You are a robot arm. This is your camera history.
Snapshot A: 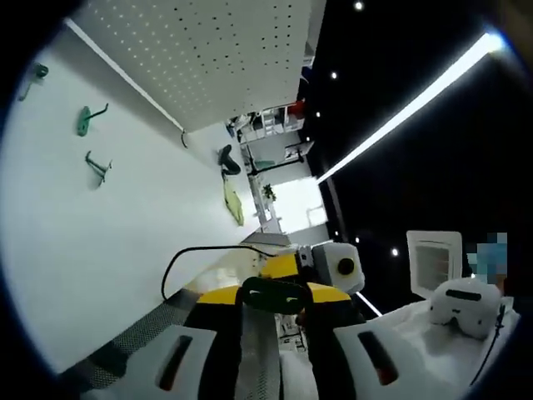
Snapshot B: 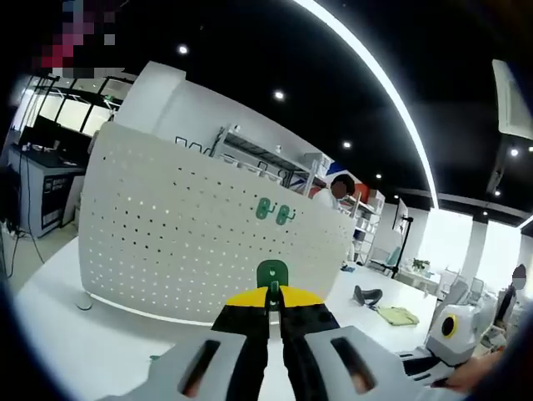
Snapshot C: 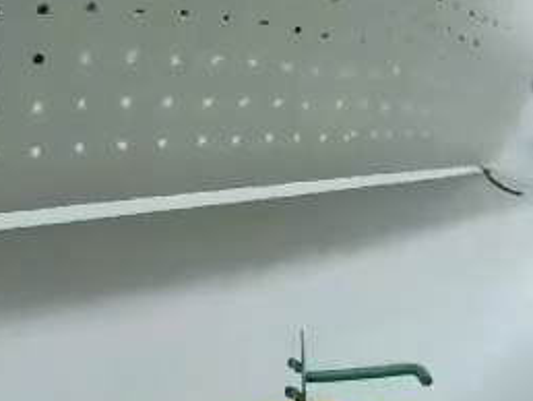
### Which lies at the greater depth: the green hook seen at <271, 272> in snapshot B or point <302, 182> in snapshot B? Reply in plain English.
When the green hook seen at <271, 272> in snapshot B and point <302, 182> in snapshot B are compared by camera distance, the farther is point <302, 182> in snapshot B.

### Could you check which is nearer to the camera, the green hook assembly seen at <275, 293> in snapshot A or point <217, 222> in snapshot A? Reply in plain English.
The nearer to the camera, of the green hook assembly seen at <275, 293> in snapshot A and point <217, 222> in snapshot A, is the green hook assembly seen at <275, 293> in snapshot A.

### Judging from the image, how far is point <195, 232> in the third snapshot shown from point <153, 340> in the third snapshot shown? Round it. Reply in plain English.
Point <153, 340> in the third snapshot shown lies at a distance from point <195, 232> in the third snapshot shown of about 9 cm.

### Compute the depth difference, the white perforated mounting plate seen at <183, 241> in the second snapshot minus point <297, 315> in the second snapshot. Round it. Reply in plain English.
The depth of the white perforated mounting plate seen at <183, 241> in the second snapshot exceeds that of point <297, 315> in the second snapshot by 23 cm.

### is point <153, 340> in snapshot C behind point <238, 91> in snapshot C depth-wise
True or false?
false

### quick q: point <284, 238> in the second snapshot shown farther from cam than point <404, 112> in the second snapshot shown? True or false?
false

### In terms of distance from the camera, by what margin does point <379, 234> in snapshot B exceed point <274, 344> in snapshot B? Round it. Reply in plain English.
Point <379, 234> in snapshot B is more remote from the camera than point <274, 344> in snapshot B by 437 cm.

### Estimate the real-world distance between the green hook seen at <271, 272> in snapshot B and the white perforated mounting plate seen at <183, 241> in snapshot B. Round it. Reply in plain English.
The white perforated mounting plate seen at <183, 241> in snapshot B lies at a distance from the green hook seen at <271, 272> in snapshot B of about 23 cm.

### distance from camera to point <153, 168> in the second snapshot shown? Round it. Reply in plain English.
Point <153, 168> in the second snapshot shown lies at roughly 25 cm from the camera.

